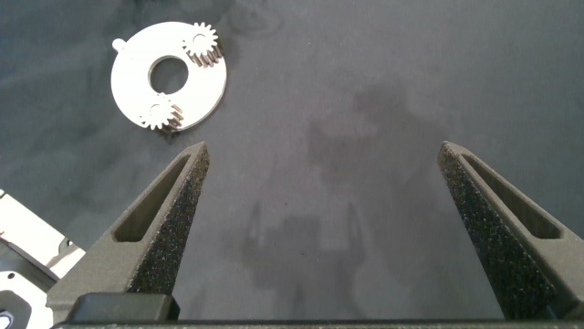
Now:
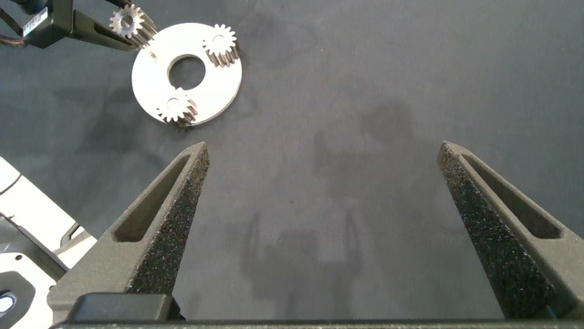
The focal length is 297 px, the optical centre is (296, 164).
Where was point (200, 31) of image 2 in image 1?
[179, 31]
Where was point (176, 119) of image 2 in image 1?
[161, 126]
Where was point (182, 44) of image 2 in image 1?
[161, 45]
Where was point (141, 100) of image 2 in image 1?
[123, 109]
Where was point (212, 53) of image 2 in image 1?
[193, 54]
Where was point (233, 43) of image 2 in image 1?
[214, 42]
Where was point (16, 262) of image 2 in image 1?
[9, 281]
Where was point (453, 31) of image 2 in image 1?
[445, 15]
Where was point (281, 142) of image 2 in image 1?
[272, 142]
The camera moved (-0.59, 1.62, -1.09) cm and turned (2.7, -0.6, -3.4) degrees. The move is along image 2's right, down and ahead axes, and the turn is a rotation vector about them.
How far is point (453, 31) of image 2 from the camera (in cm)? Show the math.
In image 1: (445, 15)
Lens distortion: small
Corrected for the turn = (445, 15) rotated by (-2.7, 0.6, 3.4) degrees = (454, 40)
Parallax in y = 40 − 31 = 9 px, too small to triangulate
Depth by eye ≈ 38.3 cm
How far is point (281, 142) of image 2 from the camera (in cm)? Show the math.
In image 1: (272, 142)
Lens distortion: small
Corrected for the turn = (272, 142) rotated by (-2.7, 0.6, 3.4) degrees = (276, 155)
Parallax in y = 155 − 142 = 13 px
Pixels from centre = 155 − 164 = -9 px
Depth = (focal length × move down − pixels from centre × move ahead) / parallax = (297 × 1.62 − (-9) × (-1.09)) / 13 = (481.14 − 9.81) / 13 = 471.33 / 13 = 36.3 cm
